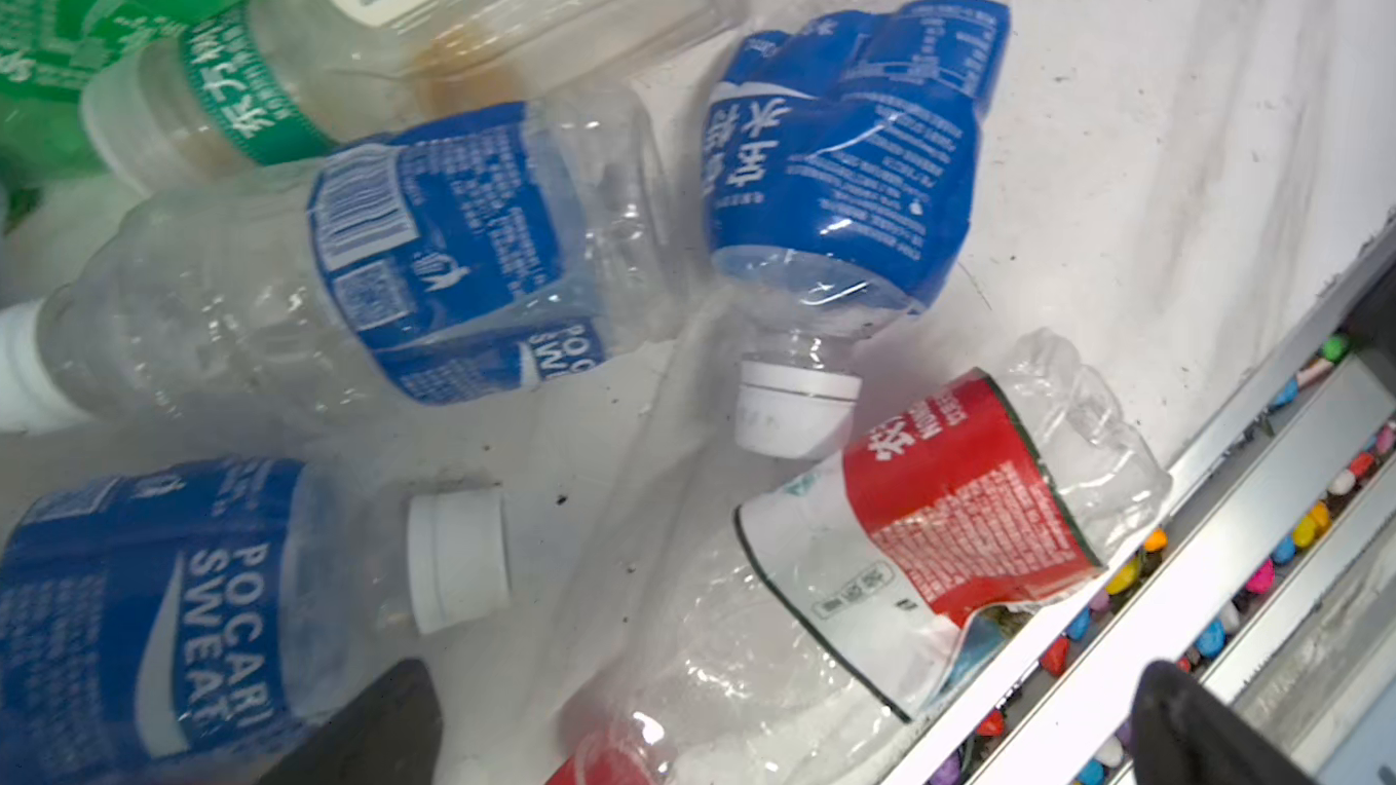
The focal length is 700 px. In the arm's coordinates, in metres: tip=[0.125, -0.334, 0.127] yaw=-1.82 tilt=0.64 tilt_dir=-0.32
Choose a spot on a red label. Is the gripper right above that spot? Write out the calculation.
Red label: at (955, 505)
Where the gripper would land: (769, 601)
Offset right in the image ~ 0.039 m
Offset up in the image ~ 0.020 m
Image right, in the arm's axes = (cos(yaw), sin(yaw)) = (cos(-1.82), sin(-1.82)) = (-0.247, -0.969)
Image up, in the arm's axes = (-sin(yaw), cos(yaw)) = (0.969, -0.247)
Move = offset right * image right + offset up * image up = 0.039 * (-0.247, -0.969) + 0.020 * (0.969, -0.247) = (0.010, -0.043) m
Goal = tip + move = (0.125, -0.334) + (0.010, -0.043) = (0.135, -0.377) m
Distance to move = sqrt(0.010**2 + (-0.043)**2) = 0.044 m
Lined up (within 0.02 m)? 0.044 >= 0.02, so no
